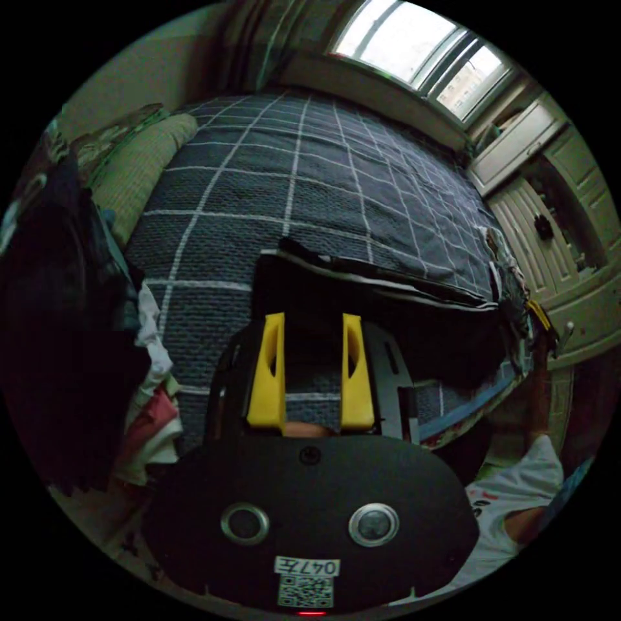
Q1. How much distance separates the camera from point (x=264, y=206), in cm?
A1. about 42.3 cm

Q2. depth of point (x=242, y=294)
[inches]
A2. about 13.6 in

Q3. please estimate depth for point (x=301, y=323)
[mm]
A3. about 359 mm

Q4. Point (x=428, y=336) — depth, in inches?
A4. about 18.1 in

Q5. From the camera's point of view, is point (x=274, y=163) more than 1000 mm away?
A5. no

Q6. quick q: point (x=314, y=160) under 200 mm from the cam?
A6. no

